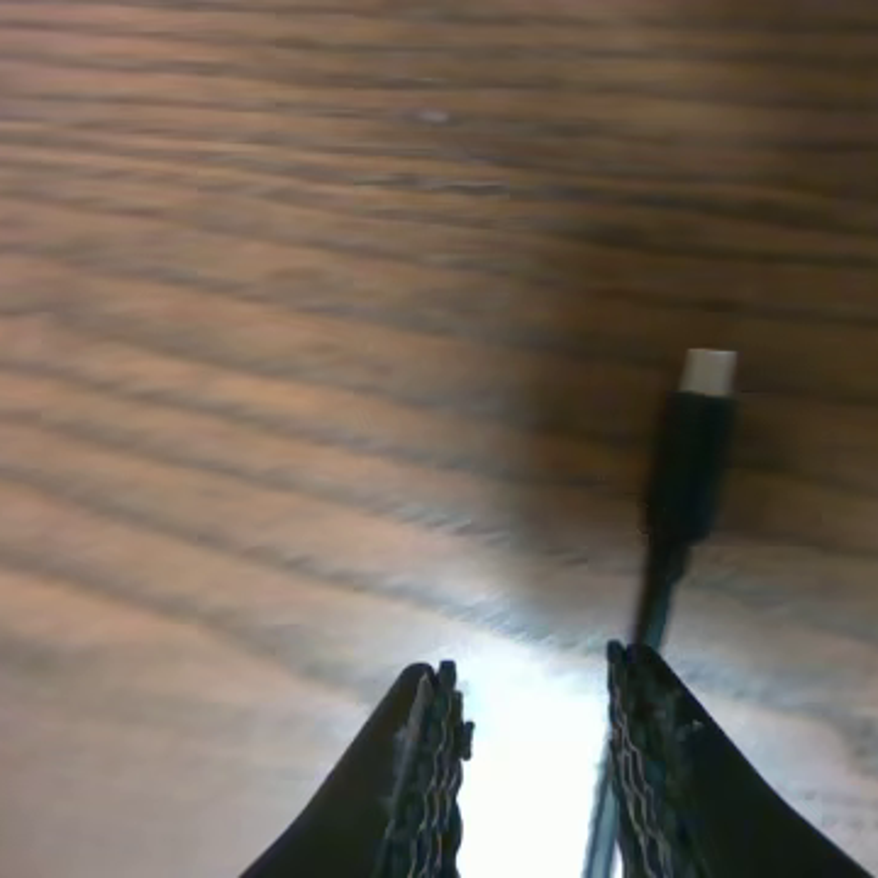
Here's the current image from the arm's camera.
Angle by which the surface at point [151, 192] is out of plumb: 90°
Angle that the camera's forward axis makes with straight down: 16°
